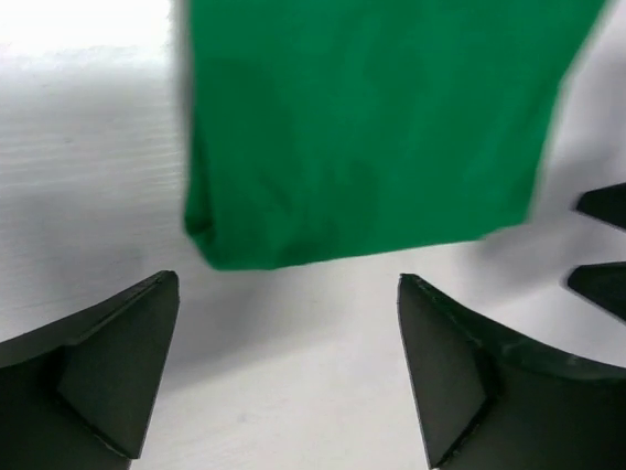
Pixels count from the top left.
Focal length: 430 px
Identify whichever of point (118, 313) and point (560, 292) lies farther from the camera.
point (560, 292)
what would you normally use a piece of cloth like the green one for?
a cloth like that is normally used for wiping or drying things.
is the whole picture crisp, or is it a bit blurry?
it's a bit blurry and soft overall.
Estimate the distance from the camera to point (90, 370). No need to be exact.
9 cm from the camera.
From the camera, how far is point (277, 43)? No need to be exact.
I'd say 17 cm.
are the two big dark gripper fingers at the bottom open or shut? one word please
open
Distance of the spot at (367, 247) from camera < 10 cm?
no
